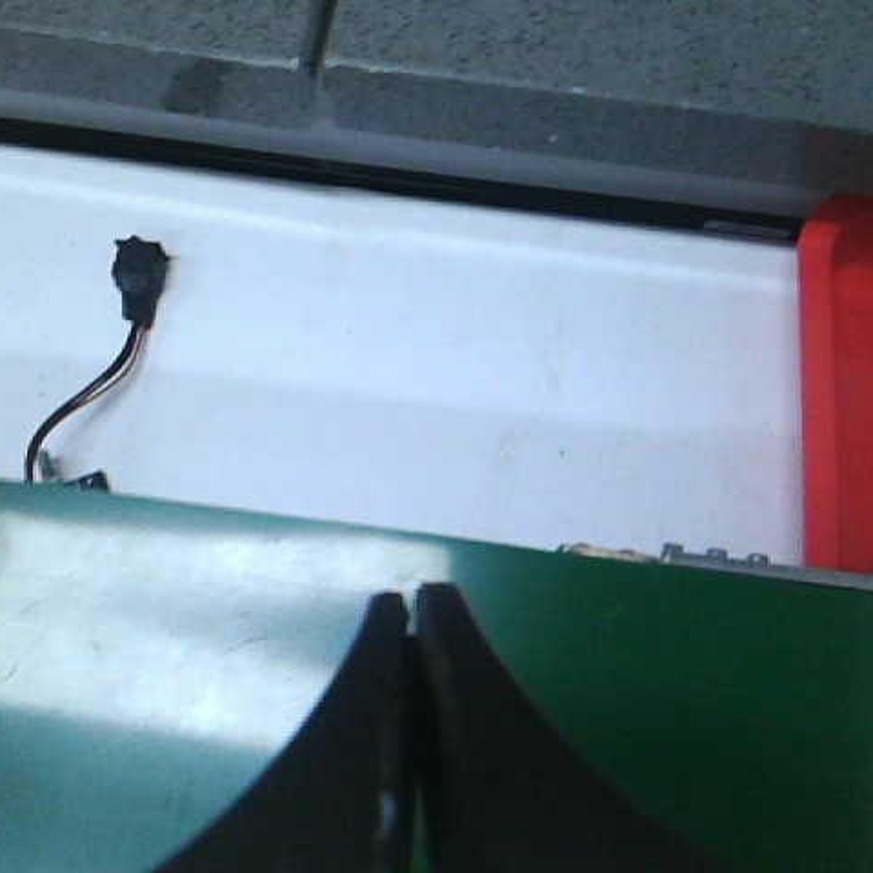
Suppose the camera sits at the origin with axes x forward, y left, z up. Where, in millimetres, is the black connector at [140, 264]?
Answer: 399, 118, 67
